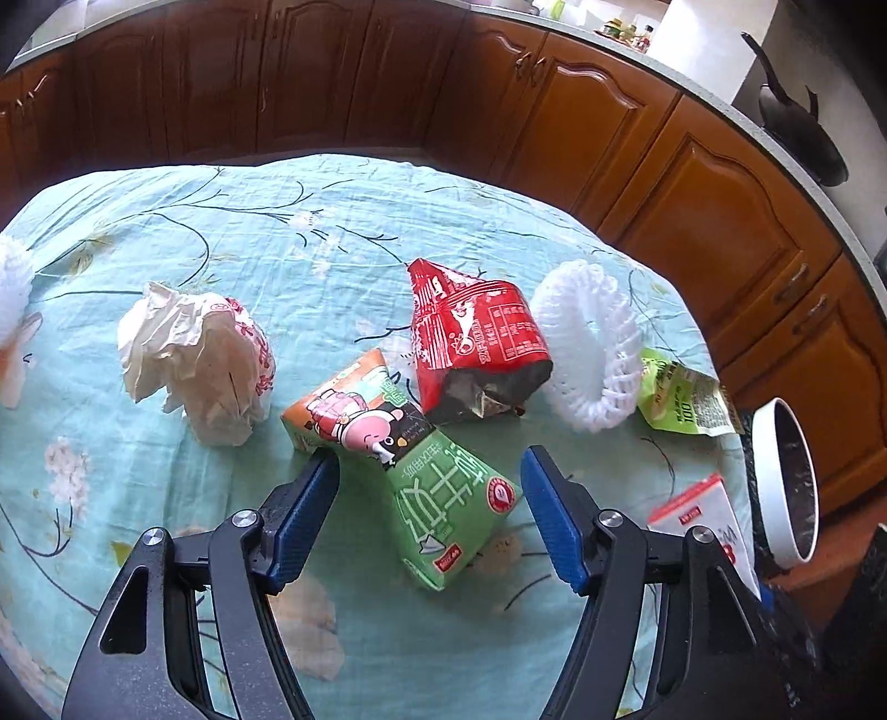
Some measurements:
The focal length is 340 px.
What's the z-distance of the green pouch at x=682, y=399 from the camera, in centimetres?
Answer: 18.8
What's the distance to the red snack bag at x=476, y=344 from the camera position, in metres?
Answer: 0.129
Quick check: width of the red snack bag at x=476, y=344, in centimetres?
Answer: 5.3
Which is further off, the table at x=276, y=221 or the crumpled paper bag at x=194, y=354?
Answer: table
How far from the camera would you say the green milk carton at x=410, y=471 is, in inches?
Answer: 3.9
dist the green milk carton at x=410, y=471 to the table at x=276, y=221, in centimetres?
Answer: 19.5
